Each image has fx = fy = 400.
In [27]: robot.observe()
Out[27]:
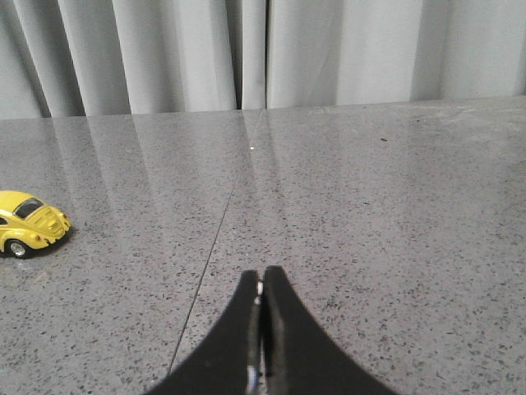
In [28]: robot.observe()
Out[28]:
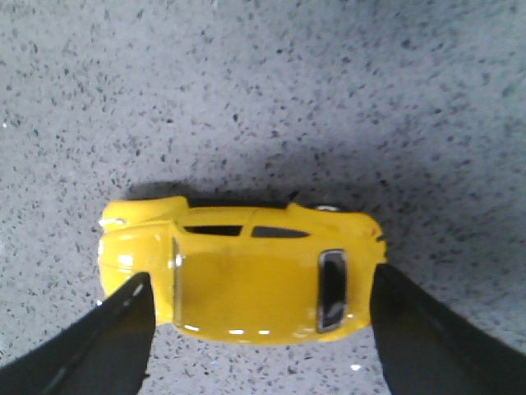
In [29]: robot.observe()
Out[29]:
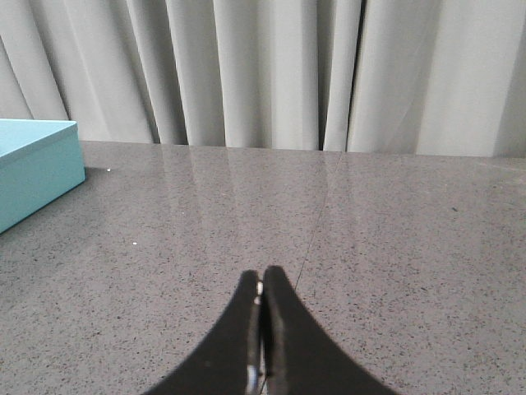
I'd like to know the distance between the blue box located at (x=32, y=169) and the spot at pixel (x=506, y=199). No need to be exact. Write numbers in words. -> Six hundred sixty-one millimetres
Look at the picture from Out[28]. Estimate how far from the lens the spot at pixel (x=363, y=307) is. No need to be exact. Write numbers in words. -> One hundred twenty-nine millimetres
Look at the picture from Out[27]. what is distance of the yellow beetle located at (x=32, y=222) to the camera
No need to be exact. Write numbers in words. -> Three hundred nine millimetres
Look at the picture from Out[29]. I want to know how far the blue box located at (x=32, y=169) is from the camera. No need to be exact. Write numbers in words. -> Five hundred ninety-three millimetres
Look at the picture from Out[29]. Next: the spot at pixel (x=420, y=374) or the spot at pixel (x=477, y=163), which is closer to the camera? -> The spot at pixel (x=420, y=374)
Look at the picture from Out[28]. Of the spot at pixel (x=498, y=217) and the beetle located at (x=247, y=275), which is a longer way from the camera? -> The spot at pixel (x=498, y=217)
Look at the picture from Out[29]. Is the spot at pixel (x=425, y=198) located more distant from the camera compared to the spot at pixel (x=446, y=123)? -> No
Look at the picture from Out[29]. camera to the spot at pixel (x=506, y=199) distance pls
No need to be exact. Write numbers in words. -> Five hundred forty-five millimetres
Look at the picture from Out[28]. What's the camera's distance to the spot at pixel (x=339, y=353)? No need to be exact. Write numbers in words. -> One hundred sixty-two millimetres
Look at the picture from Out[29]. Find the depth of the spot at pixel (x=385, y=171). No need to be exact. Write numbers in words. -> Six hundred fifty-one millimetres
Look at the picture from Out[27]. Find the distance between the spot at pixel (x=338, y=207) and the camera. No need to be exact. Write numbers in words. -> Three hundred fifty millimetres
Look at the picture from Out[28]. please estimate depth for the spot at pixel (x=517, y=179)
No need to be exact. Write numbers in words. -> One hundred forty-seven millimetres
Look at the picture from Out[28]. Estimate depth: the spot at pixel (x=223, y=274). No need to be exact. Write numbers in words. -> One hundred twenty-six millimetres
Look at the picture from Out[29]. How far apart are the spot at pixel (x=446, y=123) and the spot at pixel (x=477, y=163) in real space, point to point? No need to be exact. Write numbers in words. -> Eighty-four millimetres
